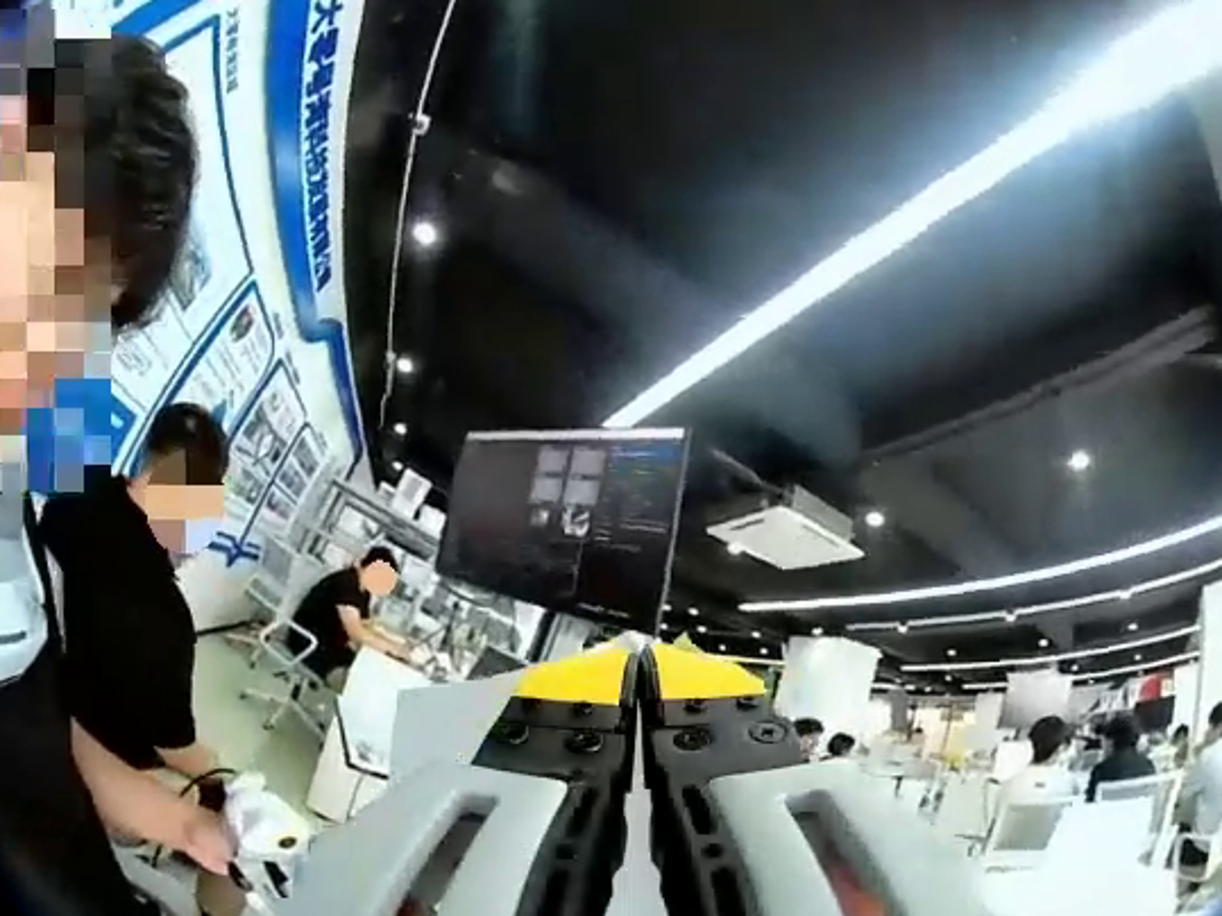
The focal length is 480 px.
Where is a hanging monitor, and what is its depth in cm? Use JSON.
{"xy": [570, 518], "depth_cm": 88.2}
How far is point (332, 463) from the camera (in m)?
4.173
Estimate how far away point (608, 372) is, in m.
3.095
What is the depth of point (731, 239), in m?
2.076
